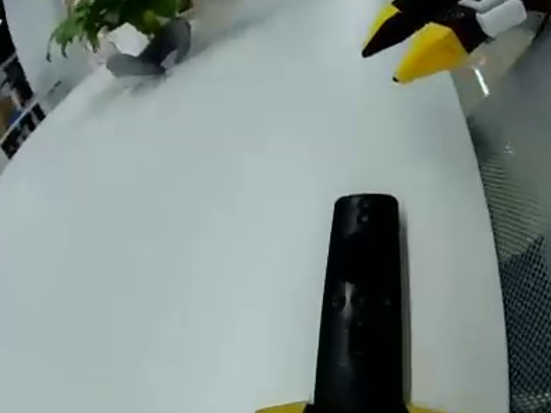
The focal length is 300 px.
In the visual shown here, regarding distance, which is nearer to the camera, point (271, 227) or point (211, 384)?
point (211, 384)

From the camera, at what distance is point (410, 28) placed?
0.611ft

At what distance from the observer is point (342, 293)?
0.120m

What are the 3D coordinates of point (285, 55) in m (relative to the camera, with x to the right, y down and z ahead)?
(0.001, -0.215, 0.392)

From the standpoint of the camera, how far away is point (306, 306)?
0.150 meters

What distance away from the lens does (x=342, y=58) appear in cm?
35.0

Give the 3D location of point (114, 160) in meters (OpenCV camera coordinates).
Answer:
(-0.198, -0.061, 0.321)

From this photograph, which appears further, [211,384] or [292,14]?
[292,14]

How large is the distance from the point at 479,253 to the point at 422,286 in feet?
0.139

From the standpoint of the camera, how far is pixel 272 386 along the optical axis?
0.126 metres

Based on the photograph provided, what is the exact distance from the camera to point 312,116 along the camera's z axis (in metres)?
0.264

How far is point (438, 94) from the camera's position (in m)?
0.258

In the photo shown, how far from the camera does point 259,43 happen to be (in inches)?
18.35

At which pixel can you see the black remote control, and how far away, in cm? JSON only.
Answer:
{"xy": [361, 331], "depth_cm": 10.7}

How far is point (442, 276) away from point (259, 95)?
26.4 cm

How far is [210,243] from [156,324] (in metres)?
0.063

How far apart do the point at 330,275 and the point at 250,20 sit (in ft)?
2.339

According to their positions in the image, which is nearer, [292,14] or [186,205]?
[186,205]
